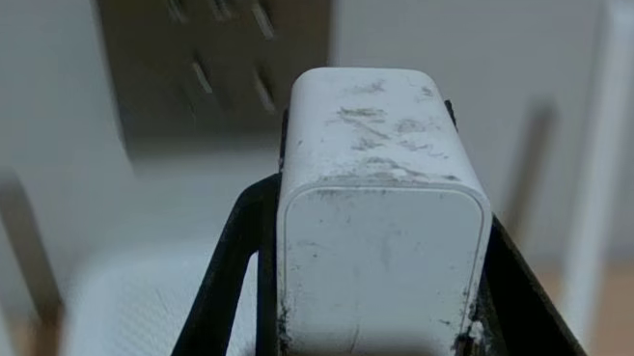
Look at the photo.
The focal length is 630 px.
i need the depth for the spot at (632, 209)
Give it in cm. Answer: 37.3
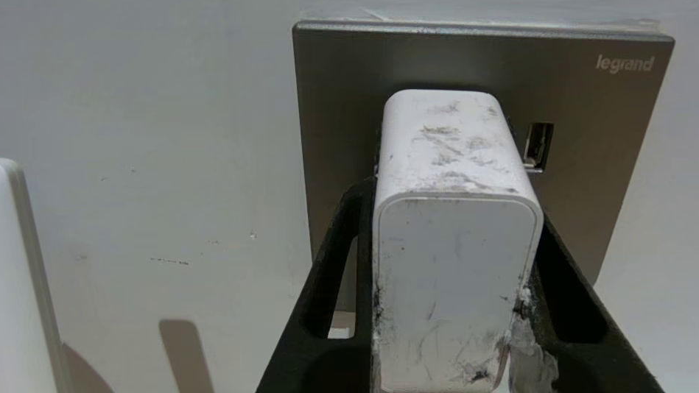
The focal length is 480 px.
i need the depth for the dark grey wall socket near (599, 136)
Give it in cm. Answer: 11.9
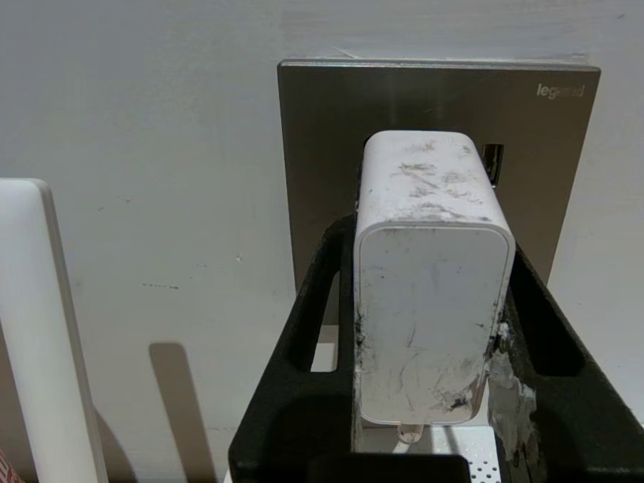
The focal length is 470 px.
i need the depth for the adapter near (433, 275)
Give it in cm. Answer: 8.7
